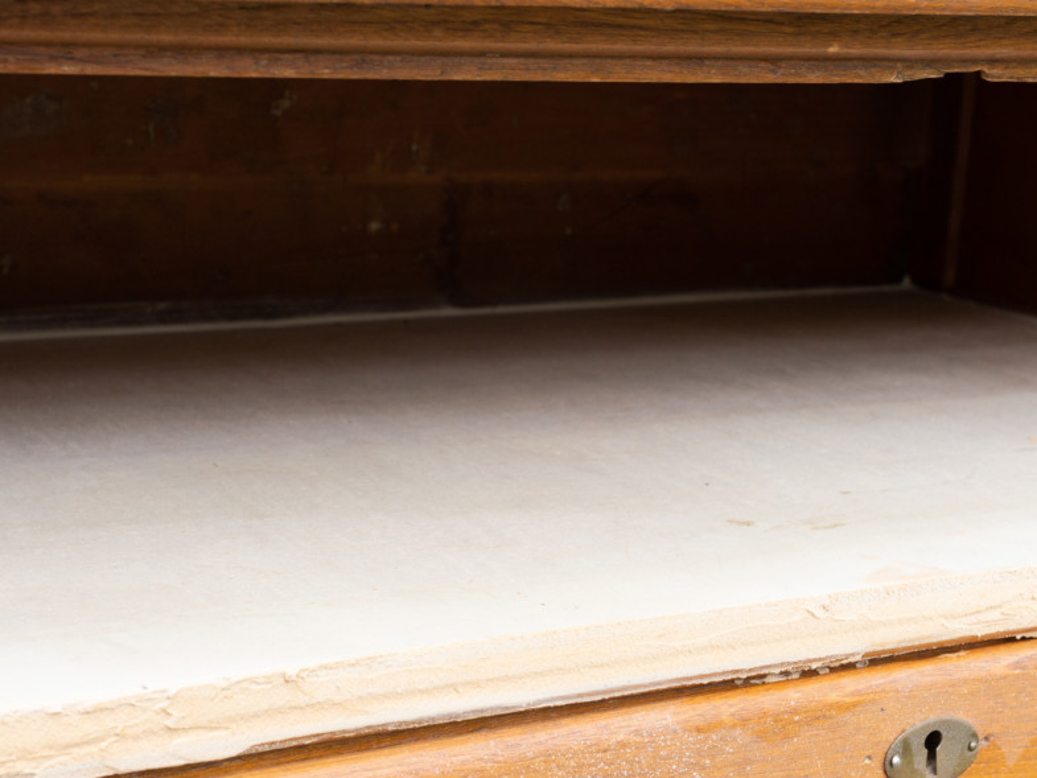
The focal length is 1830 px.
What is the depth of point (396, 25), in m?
0.697
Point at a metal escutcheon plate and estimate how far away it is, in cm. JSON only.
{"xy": [931, 753], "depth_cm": 73.8}
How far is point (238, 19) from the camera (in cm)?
67.9
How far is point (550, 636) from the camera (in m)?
0.668
